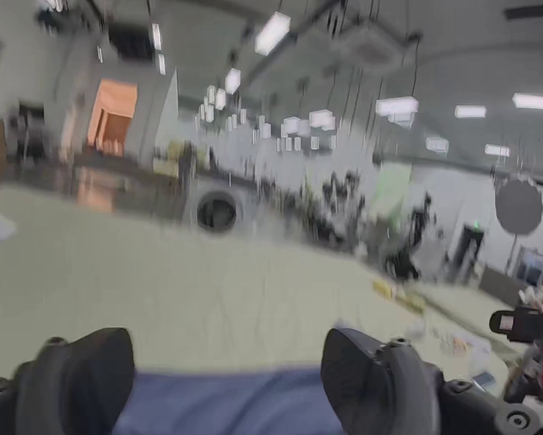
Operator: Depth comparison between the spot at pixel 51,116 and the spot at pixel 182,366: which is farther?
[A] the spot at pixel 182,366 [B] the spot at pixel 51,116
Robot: B
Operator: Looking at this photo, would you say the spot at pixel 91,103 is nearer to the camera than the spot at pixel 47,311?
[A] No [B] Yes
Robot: A
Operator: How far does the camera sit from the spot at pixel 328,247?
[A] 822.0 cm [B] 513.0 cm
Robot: B
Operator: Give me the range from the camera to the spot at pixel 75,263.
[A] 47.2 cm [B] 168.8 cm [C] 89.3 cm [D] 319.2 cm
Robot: A
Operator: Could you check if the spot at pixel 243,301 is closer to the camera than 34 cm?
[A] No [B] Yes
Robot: A
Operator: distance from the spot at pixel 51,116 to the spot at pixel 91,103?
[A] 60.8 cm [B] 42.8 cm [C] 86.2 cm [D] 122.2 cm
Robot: D
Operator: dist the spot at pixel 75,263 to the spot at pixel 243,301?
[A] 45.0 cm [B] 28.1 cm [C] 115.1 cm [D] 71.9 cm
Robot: A
